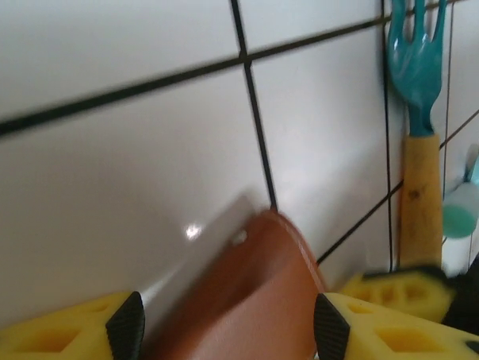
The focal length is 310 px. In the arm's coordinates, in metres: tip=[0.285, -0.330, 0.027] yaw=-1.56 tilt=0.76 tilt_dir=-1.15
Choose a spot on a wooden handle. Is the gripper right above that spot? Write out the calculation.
Wooden handle: pixel (421, 199)
Spot straight below the gripper: (220, 301)
Error right in the image ≈ 0.161 m
Error up in the image ≈ 0.011 m
Image right, in the arm's axes = (cos(yaw), sin(yaw)) = (cos(-1.56), sin(-1.56)) = (0.011, -1.000)
Image up, in the arm's axes = (-sin(yaw), cos(yaw)) = (1.000, 0.011)
Move = error right × image right + error up × image up = 0.161 × (0.011, -1.000) + 0.011 × (1.000, 0.011) = (0.013, -0.161) m
Target = tip + move = (0.285, -0.330) + (0.013, -0.161) = (0.298, -0.491) m
Length of the move = √(0.013² + (-0.161)²) = 0.162 m
Lined up (within 0.02 m)? 0.162 ≥ 0.02, so no
